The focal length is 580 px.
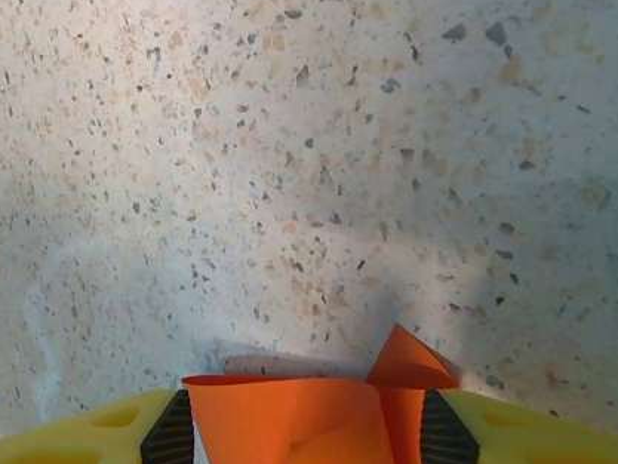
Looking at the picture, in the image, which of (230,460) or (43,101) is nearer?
(230,460)

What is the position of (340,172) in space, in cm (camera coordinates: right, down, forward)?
(0.6, -1.1, 11.1)

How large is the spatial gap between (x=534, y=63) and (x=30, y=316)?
211 mm

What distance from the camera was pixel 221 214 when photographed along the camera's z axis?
13.7 centimetres

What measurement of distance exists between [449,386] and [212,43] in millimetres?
85

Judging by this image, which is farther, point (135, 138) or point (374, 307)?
point (135, 138)

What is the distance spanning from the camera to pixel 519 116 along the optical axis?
8.6cm

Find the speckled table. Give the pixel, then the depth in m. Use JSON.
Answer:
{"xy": [341, 64], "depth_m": 0.104}

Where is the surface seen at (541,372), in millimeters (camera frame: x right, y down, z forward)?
(37, 22, 94)

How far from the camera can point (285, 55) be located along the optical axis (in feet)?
0.369

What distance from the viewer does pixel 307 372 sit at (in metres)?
0.130

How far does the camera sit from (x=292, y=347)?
13.2cm

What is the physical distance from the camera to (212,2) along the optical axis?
0.401 feet

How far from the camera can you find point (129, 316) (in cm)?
17.7

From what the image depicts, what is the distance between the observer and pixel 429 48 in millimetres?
93

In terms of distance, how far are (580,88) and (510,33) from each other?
0.013 meters

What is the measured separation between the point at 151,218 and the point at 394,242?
7.7 cm

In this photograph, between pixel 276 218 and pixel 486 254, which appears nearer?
pixel 486 254
